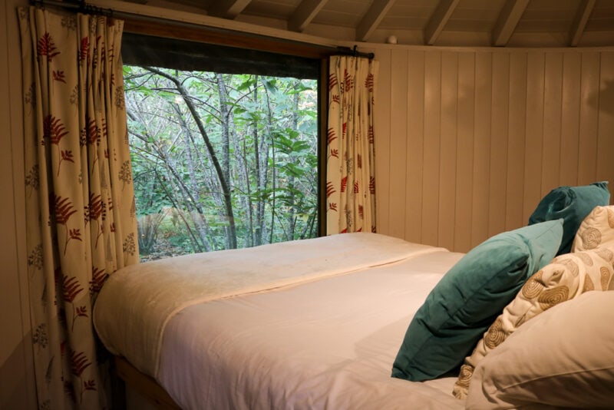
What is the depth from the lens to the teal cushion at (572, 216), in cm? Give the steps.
Opposite edges: (609, 192), (556, 255)
Real size across the view ≈ 30.5 cm
Apparent size = √((609 - 556)² + (255 - 192)²) = 82 px
Focal length ≈ 520 px
Depth = focal length × real size / apparent size = 520 × 30.5 / 82 = 193.4 cm
